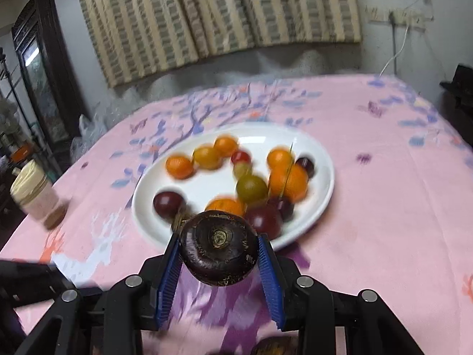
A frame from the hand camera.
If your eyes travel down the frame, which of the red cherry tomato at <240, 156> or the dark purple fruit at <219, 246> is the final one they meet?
the dark purple fruit
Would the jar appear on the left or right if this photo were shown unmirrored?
left
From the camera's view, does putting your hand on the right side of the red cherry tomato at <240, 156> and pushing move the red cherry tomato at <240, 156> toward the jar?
yes
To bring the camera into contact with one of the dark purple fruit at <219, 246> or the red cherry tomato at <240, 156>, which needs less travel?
the dark purple fruit
